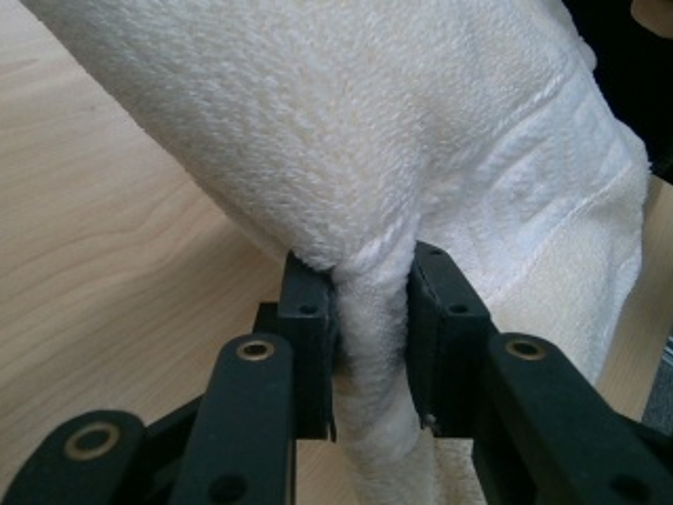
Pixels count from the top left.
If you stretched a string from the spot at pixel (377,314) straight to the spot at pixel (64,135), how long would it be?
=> 250 mm.
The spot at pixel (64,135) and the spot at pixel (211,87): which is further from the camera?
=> The spot at pixel (64,135).
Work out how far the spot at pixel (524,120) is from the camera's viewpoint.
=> 131 mm.
